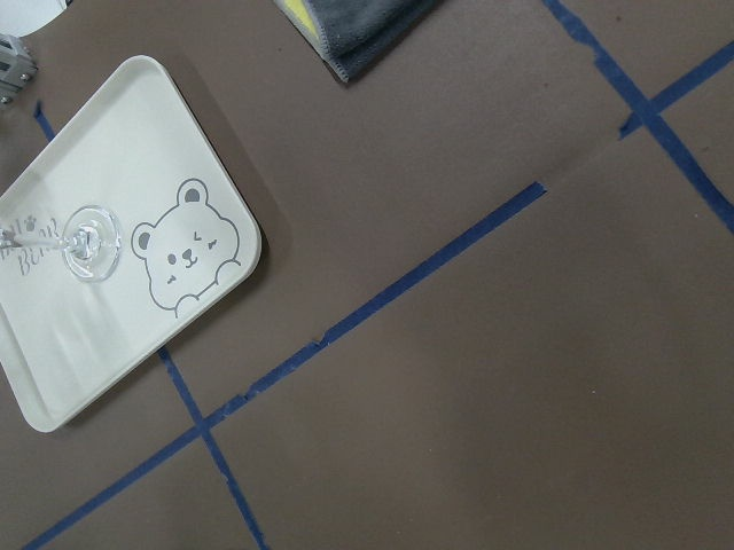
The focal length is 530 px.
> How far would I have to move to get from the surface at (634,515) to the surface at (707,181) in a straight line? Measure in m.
0.202
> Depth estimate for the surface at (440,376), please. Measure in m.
0.362
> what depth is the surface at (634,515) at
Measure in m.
0.317
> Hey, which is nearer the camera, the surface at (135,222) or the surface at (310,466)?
surface at (310,466)
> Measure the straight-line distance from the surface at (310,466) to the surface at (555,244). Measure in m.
0.239
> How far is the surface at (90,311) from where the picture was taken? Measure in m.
0.482
